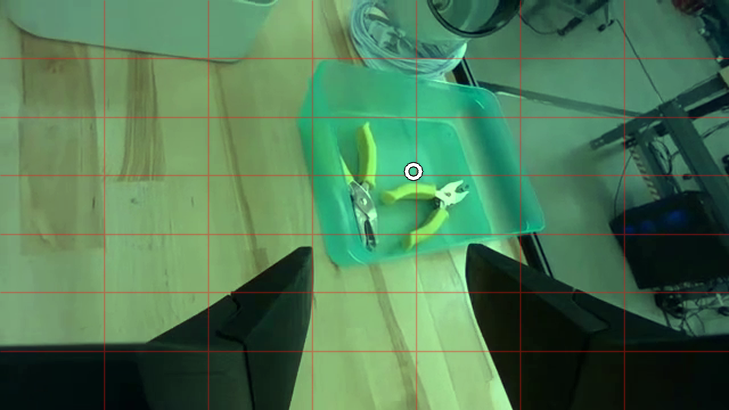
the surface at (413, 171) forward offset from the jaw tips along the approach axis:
325 mm.
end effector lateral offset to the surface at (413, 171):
Right: 48 mm.
